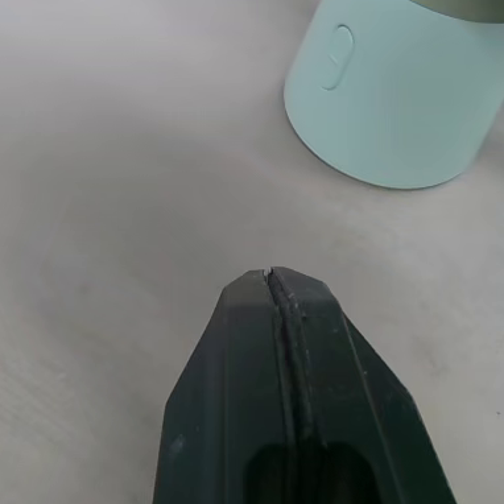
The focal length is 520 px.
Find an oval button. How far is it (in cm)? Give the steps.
Position in the image: (341, 46)
Edges: (334, 87), (344, 25)
Span in pixels = √((344 − 334)² + (87 − 25)²) = 63 px
True span ≈ 2.0 cm
Depth = focal length × true span / span in pixels = 520 × 2.0 / 63 = 16.5 cm
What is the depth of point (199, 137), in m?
0.193
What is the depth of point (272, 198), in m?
0.180
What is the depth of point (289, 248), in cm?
16.8
